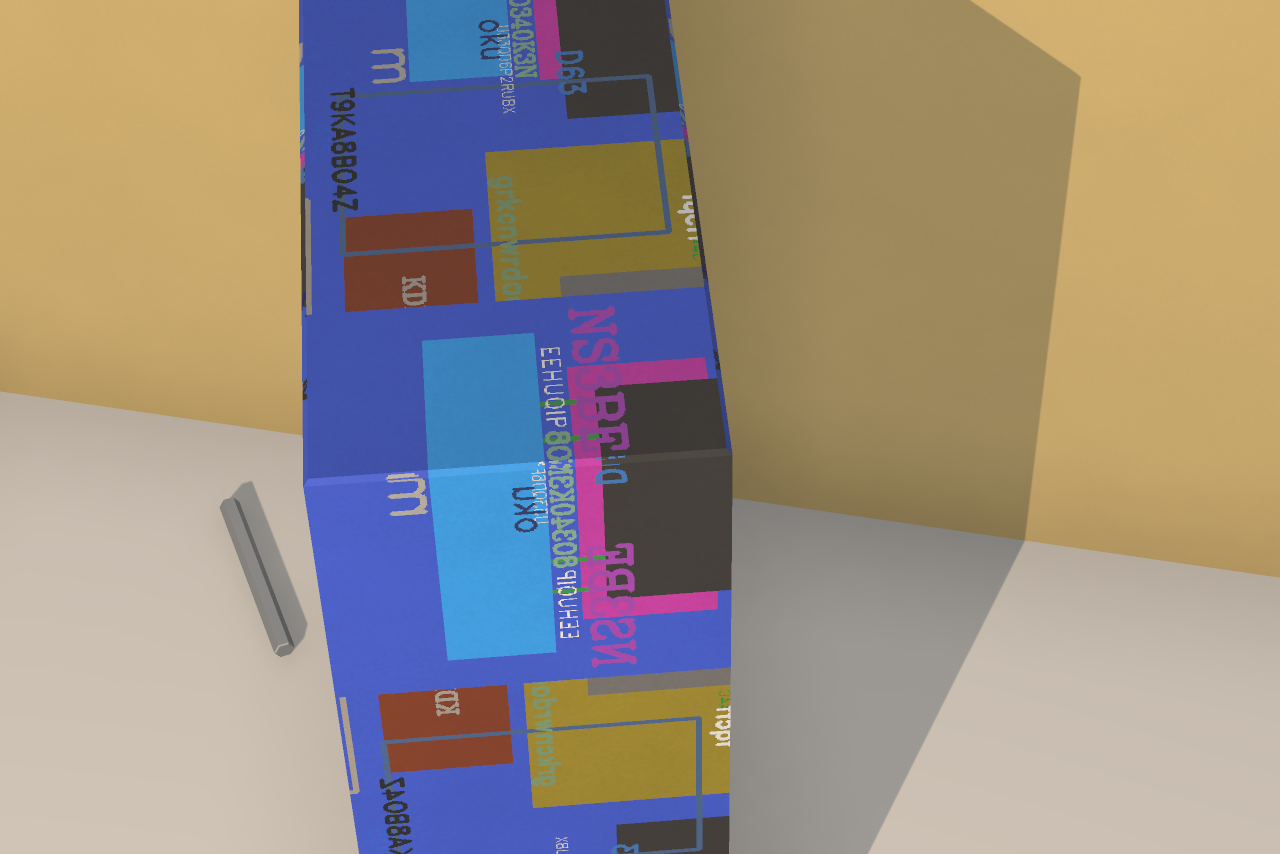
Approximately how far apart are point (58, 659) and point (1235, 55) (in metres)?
0.292

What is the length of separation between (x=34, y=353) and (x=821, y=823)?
8.82 inches

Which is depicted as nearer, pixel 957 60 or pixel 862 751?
pixel 957 60

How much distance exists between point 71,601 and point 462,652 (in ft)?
0.779

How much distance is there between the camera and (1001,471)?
67.3 cm

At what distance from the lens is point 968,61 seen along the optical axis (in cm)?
58.8

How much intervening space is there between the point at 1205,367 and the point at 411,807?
225 millimetres

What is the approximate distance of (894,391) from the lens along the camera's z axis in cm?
66.1

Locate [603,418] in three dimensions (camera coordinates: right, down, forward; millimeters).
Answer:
(-5, -1, 442)

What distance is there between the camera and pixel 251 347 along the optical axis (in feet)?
2.280

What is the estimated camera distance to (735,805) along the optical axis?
640mm

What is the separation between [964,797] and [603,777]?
166 millimetres

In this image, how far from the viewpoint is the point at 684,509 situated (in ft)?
1.463

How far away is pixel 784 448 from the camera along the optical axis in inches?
26.86

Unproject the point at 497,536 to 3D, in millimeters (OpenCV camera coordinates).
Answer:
(-21, 16, 447)

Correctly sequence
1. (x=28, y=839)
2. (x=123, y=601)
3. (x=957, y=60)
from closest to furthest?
(x=957, y=60) < (x=28, y=839) < (x=123, y=601)

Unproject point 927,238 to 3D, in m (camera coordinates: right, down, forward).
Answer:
(0.060, -0.040, 0.625)

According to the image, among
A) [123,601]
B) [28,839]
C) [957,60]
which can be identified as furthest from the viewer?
[123,601]

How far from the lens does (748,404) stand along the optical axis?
26.53 inches

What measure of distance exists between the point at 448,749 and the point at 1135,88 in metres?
0.201

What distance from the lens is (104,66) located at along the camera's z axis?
0.638 meters

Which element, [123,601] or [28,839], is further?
[123,601]

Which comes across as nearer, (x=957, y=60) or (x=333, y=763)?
(x=957, y=60)
